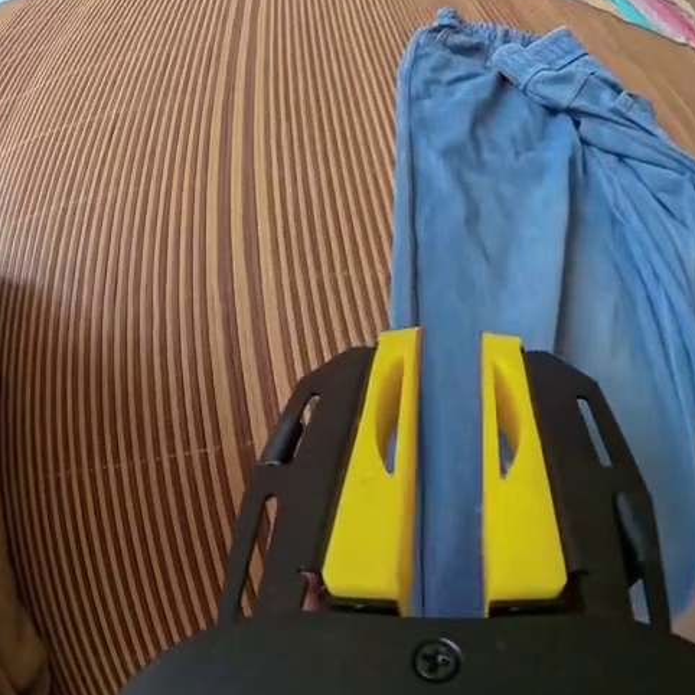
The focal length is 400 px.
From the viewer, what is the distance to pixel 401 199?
0.869ft

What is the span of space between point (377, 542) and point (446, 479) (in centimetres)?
14.8

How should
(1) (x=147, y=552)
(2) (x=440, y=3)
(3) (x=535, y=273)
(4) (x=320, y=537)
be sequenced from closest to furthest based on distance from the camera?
(4) (x=320, y=537) < (1) (x=147, y=552) < (3) (x=535, y=273) < (2) (x=440, y=3)

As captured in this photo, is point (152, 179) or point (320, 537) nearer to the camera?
point (320, 537)

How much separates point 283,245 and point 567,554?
8.94 inches

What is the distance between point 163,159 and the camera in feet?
0.876

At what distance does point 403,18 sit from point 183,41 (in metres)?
0.240

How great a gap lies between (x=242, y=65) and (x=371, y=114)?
0.129 m

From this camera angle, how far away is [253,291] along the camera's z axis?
23.7cm

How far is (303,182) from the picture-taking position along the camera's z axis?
10.45 inches

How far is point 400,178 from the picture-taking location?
0.272 meters

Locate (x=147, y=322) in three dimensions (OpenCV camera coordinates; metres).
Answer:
(-0.115, -0.014, 0.223)

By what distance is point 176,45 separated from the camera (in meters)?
0.312

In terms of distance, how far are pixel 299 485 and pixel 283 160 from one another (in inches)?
9.91

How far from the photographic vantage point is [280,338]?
0.226m

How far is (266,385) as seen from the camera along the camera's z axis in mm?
217

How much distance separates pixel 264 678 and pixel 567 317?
265 millimetres

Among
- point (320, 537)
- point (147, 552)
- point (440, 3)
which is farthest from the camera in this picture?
point (440, 3)

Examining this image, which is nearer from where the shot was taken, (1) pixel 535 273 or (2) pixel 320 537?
(2) pixel 320 537

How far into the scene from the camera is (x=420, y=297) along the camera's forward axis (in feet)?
0.798

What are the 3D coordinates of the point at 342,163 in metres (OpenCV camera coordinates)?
(-0.008, -0.132, 0.279)

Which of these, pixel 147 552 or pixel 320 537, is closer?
pixel 320 537

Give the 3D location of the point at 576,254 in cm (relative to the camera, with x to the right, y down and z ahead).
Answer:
(16.9, -7.2, 26.7)
